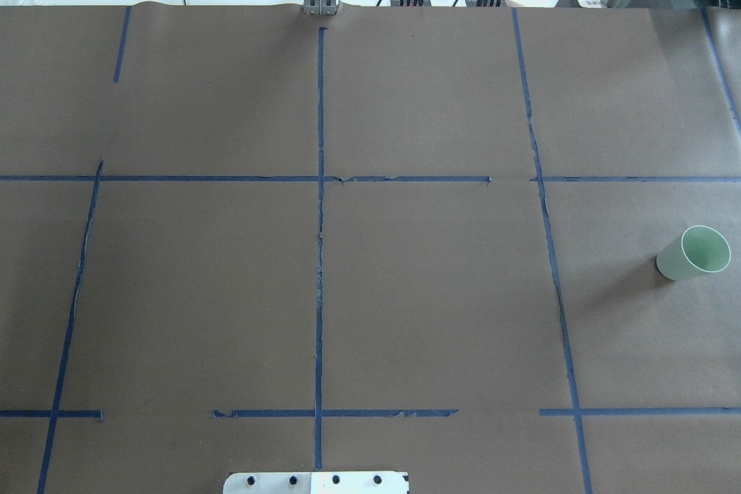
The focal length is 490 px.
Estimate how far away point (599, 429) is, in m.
0.76
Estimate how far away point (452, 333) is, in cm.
80.0
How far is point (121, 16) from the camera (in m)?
1.03
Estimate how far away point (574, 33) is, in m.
1.02
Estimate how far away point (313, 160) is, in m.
0.91
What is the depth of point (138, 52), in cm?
98.6
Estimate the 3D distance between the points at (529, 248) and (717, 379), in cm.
35.0
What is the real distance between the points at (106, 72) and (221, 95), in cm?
23.7
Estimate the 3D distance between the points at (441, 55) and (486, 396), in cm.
65.7
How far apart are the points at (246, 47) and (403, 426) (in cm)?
77.3
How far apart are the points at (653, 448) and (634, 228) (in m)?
0.36
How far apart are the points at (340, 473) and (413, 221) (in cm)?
42.6
